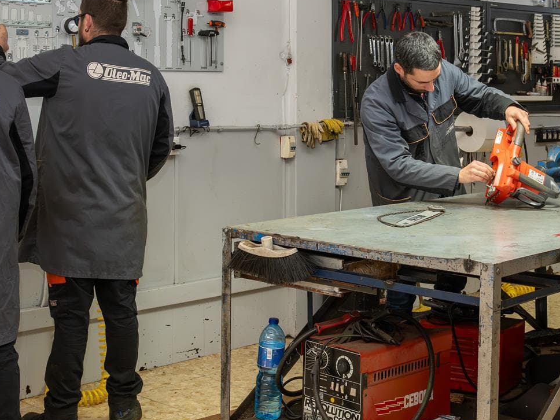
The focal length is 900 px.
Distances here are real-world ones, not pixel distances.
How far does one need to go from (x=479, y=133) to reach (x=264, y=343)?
2455 mm

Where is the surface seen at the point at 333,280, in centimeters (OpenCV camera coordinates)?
(15, 20, 253)

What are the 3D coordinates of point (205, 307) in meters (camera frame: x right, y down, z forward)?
(-0.36, 0.47, 4.41)

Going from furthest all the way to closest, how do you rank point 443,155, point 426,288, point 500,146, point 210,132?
point 210,132
point 443,155
point 500,146
point 426,288

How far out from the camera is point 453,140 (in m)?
3.72

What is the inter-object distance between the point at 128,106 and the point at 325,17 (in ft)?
5.82

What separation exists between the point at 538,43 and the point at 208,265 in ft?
9.61

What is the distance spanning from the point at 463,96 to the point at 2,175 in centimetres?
192

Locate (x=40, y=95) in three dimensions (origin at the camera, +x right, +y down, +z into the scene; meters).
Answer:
(-0.83, -0.40, 3.20)

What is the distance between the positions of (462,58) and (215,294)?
87.6 inches

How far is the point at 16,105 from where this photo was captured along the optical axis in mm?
2809

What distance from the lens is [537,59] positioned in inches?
235

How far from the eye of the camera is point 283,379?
128 inches

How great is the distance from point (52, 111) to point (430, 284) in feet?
4.76

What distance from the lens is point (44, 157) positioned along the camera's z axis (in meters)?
3.26

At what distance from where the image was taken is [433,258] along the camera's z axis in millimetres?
2163

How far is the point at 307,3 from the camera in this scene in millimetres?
4634

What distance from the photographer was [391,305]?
9.94 feet

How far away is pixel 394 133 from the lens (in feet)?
11.2

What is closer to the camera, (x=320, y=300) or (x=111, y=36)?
(x=111, y=36)

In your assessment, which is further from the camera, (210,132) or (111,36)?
(210,132)

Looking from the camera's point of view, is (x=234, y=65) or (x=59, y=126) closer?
(x=59, y=126)

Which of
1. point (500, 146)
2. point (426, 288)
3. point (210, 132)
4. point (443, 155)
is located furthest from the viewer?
point (210, 132)
